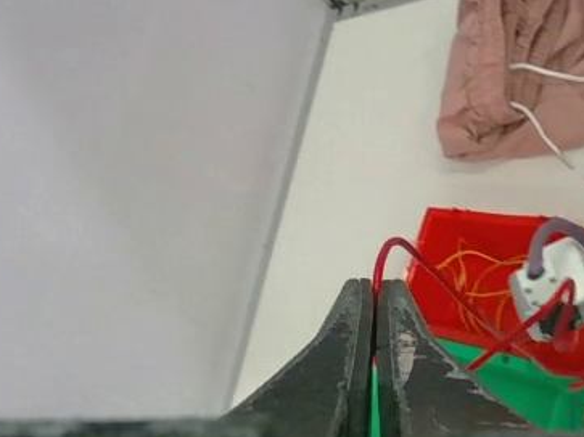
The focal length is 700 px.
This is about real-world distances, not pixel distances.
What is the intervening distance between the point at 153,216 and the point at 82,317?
133mm

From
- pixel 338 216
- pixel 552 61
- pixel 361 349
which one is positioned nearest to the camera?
pixel 361 349

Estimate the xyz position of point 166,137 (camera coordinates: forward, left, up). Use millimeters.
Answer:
(816, 139, 93)

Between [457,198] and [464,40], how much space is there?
0.17 m

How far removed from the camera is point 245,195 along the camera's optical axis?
35.37 inches

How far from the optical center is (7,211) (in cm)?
68.4

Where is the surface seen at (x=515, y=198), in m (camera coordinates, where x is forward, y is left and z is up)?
(0.686, -0.228, 0.021)

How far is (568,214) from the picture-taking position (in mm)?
639

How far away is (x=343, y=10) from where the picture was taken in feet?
3.41

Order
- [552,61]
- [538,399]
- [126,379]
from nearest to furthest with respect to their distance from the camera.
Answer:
[538,399] → [552,61] → [126,379]

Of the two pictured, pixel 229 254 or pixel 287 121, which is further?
pixel 287 121

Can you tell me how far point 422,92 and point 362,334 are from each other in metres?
0.76

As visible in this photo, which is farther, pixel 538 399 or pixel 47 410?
pixel 47 410

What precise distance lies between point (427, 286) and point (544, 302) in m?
0.29

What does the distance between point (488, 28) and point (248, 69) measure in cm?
34.2

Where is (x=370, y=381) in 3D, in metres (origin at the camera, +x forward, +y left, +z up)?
(0.095, -0.011, -0.022)

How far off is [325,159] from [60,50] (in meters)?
0.34

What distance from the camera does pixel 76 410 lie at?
722 mm

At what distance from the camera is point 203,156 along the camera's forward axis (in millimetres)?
853

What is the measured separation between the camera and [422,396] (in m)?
0.08

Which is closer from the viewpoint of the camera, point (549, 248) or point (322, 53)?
point (549, 248)

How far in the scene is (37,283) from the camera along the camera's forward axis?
0.70 meters

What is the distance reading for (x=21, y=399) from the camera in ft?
2.24
